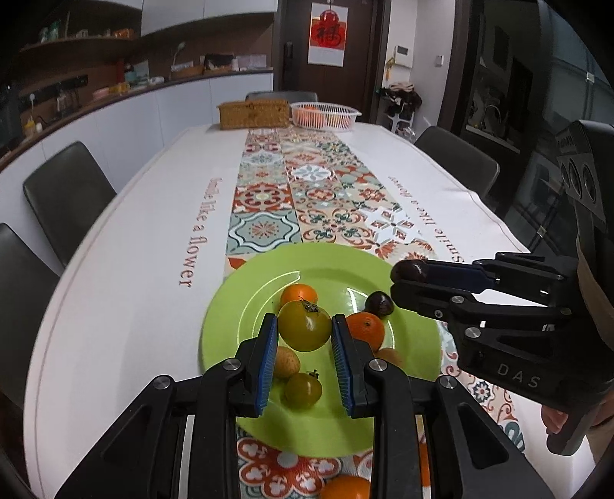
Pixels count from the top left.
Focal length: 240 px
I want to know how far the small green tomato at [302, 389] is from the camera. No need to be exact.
~6 in
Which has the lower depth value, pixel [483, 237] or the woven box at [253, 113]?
pixel [483, 237]
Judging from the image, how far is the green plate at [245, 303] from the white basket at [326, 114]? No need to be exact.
~30 in
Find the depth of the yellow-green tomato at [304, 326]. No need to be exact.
~4 in
